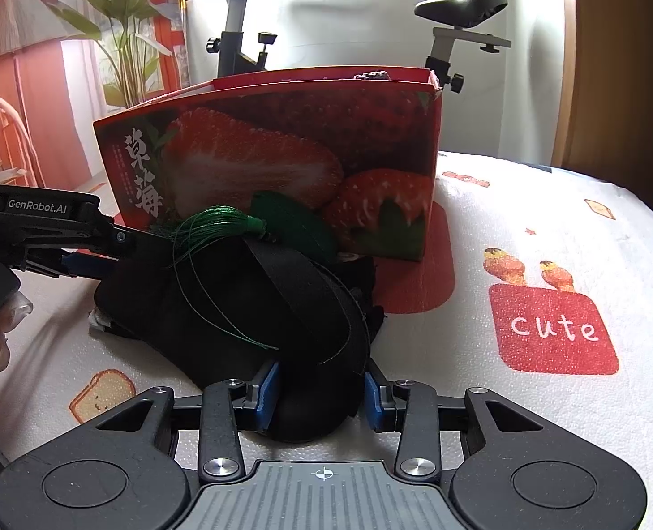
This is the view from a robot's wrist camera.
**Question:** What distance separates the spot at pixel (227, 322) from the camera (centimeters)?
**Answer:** Close to 16.5 cm.

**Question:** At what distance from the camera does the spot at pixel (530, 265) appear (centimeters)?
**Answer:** Looks like 23.5 cm.

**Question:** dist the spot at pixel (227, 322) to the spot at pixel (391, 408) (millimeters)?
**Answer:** My estimate is 99 mm.

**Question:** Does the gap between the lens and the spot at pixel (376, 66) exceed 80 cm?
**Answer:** No

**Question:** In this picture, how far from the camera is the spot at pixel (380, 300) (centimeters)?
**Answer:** Maybe 21.4 cm.

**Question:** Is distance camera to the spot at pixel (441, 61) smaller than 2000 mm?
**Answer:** Yes

